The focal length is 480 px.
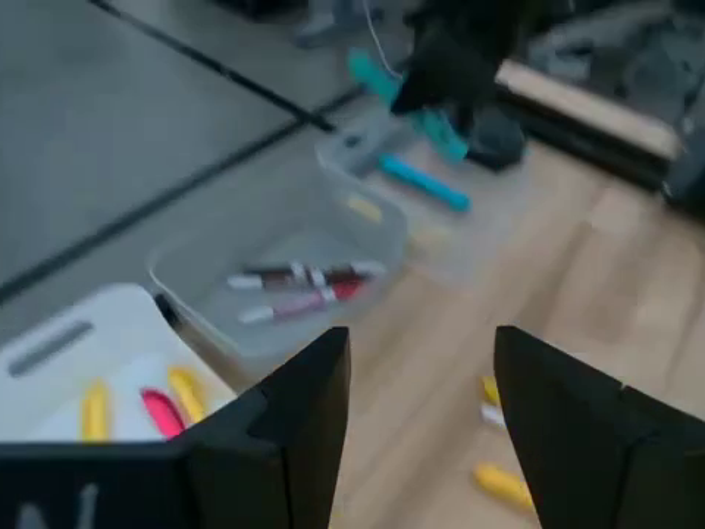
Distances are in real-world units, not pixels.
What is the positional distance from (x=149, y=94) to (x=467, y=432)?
2.280 m

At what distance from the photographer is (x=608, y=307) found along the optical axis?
0.470 meters

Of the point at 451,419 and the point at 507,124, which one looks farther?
the point at 507,124

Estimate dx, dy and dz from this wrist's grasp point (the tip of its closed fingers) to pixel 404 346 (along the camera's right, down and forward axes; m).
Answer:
(0.031, 0.054, 0.324)

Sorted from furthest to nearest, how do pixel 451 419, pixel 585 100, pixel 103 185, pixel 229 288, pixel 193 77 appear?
pixel 193 77 > pixel 103 185 > pixel 585 100 > pixel 229 288 > pixel 451 419

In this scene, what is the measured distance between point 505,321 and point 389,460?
17.9cm

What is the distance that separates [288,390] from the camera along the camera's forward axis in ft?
0.244

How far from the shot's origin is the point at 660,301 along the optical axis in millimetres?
477

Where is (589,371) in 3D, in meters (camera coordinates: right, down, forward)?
(0.041, 0.018, 0.080)

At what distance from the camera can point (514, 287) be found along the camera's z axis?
0.483 metres

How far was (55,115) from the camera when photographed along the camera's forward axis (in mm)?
2062

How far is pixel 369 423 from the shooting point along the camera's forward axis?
1.256 ft

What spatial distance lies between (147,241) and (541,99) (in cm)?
134.0

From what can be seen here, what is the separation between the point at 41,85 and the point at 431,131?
240.2cm

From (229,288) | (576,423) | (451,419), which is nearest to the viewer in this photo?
(576,423)

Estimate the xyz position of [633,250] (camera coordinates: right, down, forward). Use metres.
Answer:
(0.324, -0.016, 0.525)

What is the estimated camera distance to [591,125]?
0.663m

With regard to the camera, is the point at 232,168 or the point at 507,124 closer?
the point at 507,124

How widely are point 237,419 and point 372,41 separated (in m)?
2.994

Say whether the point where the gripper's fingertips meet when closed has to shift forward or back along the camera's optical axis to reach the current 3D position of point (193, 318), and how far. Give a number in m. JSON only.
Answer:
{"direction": "forward", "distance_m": 0.252}

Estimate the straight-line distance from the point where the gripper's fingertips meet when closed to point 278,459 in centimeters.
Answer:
5.8

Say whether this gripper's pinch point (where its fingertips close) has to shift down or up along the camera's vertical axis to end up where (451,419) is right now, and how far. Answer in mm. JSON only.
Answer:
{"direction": "down", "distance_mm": 108}

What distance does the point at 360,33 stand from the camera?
9.211 ft

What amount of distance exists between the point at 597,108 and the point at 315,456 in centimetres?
80.1

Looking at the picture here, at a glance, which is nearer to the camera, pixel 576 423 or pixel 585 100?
pixel 576 423

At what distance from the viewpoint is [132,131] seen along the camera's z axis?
2.027 meters

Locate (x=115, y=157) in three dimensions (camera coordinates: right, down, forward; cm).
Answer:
(-91.8, -41.3, 190.4)
